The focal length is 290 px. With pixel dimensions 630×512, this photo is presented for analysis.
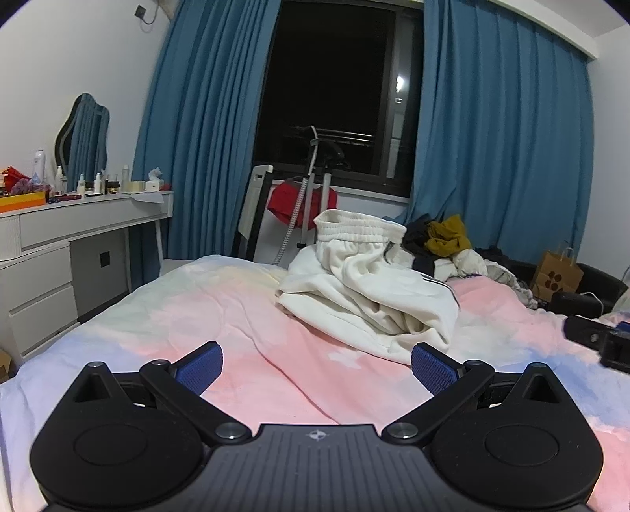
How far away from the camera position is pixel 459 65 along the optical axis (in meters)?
1.340

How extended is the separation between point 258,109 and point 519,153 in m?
1.696

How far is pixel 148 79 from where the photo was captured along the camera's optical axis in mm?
1566

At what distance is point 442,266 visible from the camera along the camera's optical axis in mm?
1230

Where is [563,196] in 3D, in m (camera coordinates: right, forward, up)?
(1.691, 1.465, 0.524)

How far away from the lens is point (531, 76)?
1.279 meters

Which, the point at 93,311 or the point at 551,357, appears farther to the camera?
the point at 93,311

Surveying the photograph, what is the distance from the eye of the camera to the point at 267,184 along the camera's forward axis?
4.224 feet

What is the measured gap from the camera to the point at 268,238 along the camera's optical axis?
181.6cm

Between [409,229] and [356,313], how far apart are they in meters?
1.130

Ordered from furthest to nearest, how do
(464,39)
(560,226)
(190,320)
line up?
(560,226) > (464,39) > (190,320)

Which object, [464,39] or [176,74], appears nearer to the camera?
[464,39]

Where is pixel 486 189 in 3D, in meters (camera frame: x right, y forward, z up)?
(1.038, 1.561, 0.512)

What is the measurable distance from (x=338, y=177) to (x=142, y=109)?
1.554 m

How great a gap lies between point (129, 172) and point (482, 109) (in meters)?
2.399

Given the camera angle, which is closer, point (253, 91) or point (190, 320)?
point (190, 320)

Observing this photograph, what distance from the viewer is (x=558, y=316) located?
2.059 feet

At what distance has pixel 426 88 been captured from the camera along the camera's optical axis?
1.397 m

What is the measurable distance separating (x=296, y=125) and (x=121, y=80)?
4.298ft

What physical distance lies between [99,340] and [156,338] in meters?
0.087

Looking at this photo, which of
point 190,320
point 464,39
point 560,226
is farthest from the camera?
point 560,226

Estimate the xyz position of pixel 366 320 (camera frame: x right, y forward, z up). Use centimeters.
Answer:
(7.2, 43.9, -7.4)

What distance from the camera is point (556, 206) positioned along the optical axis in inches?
58.86
